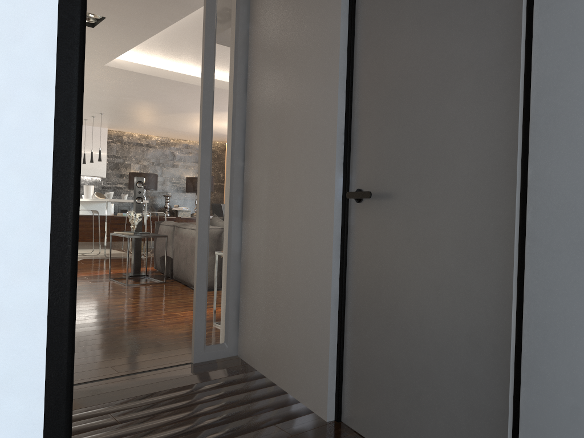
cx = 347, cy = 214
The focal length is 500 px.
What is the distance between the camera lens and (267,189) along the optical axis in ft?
8.98

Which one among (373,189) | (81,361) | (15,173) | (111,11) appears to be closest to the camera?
(15,173)

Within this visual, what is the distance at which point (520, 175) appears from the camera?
1190 mm

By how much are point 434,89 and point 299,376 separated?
1455mm

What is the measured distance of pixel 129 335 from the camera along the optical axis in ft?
11.3

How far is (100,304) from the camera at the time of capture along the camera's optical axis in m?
4.50

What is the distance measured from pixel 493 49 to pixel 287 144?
4.24ft

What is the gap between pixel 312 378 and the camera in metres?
2.25

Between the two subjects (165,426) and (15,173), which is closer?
(15,173)

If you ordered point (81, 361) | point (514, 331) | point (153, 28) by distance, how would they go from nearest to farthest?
point (514, 331) < point (81, 361) < point (153, 28)

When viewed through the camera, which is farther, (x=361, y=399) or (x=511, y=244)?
(x=361, y=399)

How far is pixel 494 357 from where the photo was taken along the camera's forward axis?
1455 millimetres

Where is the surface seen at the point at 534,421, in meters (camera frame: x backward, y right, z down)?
(-1.06, 0.40, 0.44)

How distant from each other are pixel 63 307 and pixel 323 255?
5.75 feet

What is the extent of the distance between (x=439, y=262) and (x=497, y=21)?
2.50 ft

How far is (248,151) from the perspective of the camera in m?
2.99

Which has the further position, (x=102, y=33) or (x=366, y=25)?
(x=102, y=33)

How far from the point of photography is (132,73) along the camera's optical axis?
6.11m

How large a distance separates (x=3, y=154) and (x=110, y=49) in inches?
217

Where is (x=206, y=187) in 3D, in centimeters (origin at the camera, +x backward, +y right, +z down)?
(-290, -81, -15)

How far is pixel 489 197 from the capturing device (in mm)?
1492

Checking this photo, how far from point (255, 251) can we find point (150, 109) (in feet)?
20.9

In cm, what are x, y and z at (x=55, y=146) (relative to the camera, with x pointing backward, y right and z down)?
(-45, -26, -6)
